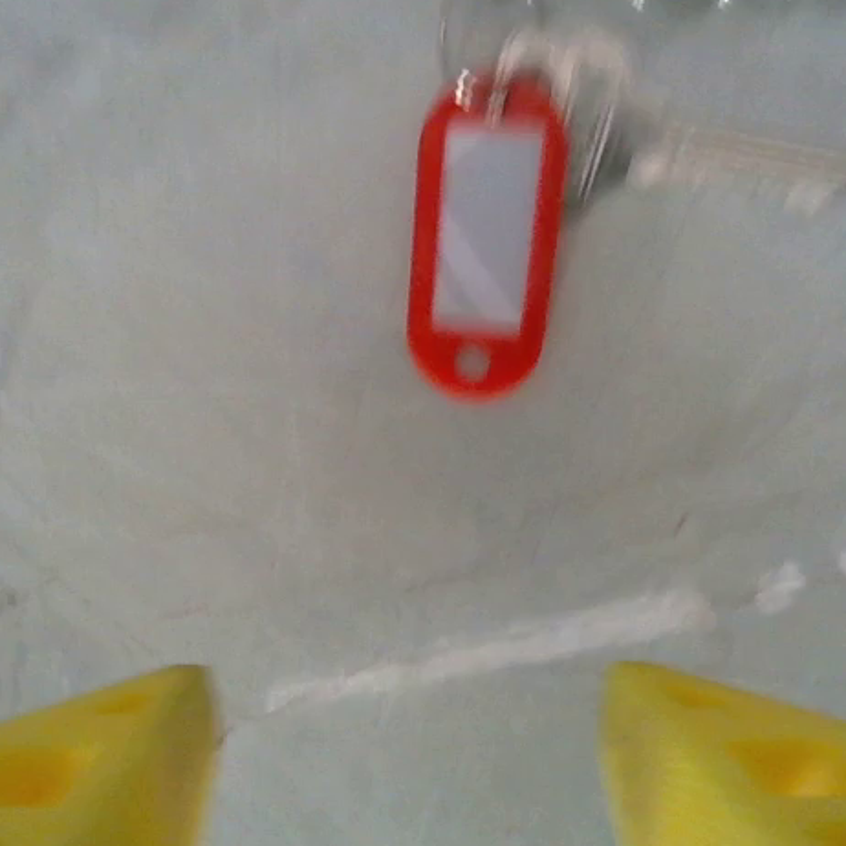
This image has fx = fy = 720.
left or right: which way must the blurred silver key located at <735, 163> be moved to line up with the gripper? -> Left.
To close up the space between the gripper and the red tag located at <489, 235>, which way should the gripper move sideways? -> Right.
Does forward motion of 90 mm put the gripper's fingertips on the near side of the point level with the blurred silver key located at <735, 163>? True or false? -> False.
